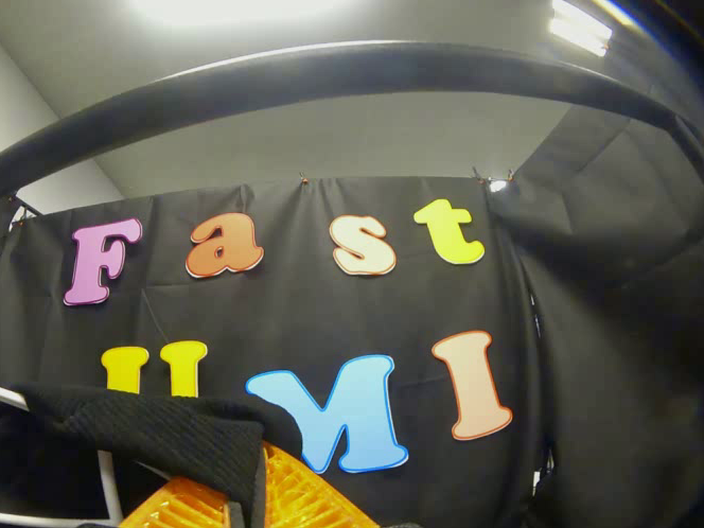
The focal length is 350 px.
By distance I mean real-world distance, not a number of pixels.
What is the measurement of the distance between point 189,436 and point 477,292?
901 mm

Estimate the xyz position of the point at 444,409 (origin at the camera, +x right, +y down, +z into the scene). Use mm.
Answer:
(232, 357, 693)

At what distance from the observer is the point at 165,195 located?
1040mm

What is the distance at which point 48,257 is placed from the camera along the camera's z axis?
2.522 ft

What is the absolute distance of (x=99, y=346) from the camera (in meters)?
0.66

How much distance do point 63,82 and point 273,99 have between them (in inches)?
96.16

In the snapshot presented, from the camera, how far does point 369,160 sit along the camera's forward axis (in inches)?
95.57

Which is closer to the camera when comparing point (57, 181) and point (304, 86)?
point (304, 86)

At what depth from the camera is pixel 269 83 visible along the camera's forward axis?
0.243 feet

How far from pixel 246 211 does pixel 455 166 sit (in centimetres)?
203.4

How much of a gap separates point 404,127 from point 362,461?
2240 millimetres

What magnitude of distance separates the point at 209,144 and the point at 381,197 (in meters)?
1.60

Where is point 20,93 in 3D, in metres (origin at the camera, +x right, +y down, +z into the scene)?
(-1.900, -1.376, 1.105)

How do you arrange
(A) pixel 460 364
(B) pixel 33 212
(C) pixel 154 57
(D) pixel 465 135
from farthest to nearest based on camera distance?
(D) pixel 465 135, (C) pixel 154 57, (B) pixel 33 212, (A) pixel 460 364

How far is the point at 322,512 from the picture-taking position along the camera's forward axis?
0.07m

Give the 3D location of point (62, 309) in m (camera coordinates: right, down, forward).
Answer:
(-0.803, 0.130, 0.692)

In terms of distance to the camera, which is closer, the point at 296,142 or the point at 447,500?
the point at 447,500

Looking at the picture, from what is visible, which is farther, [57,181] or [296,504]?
[57,181]

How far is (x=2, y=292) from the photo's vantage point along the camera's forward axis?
2.036ft

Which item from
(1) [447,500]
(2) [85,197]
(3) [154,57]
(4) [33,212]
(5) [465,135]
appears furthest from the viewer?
(5) [465,135]

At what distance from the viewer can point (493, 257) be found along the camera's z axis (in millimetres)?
989

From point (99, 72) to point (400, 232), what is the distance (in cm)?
202.6

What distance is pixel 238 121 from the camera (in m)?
1.99
